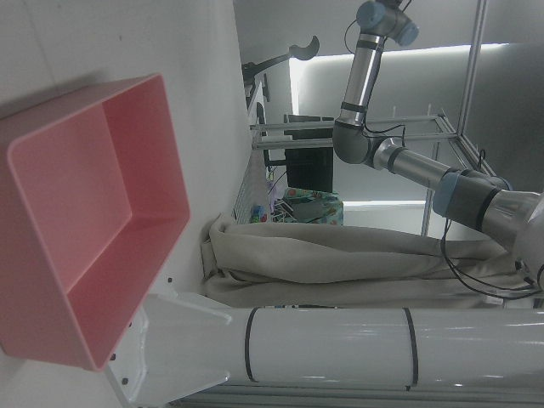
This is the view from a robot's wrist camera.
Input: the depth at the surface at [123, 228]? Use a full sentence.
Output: From the viewpoint of this photo, the surface at [123, 228] is 63.1 cm away.
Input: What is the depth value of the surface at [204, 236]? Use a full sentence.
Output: The z-distance from the camera to the surface at [204, 236] is 105.8 cm.
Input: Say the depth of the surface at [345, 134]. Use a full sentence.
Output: From where the picture was taken, the surface at [345, 134] is about 124.9 cm away.
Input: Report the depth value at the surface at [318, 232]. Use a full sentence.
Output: Along the camera's viewing axis, the surface at [318, 232] is 108.8 cm out.
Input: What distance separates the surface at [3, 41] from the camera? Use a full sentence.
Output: Relative to the camera, the surface at [3, 41] sits at a depth of 40.2 cm.
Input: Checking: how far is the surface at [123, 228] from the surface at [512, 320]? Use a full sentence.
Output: The real-world distance between the surface at [123, 228] and the surface at [512, 320] is approximately 63.3 cm.
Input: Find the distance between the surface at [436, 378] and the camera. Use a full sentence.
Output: The surface at [436, 378] sits 60.1 cm from the camera.
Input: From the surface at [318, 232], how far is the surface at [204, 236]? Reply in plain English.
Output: Straight-line distance, the surface at [318, 232] to the surface at [204, 236]: 31.3 cm.
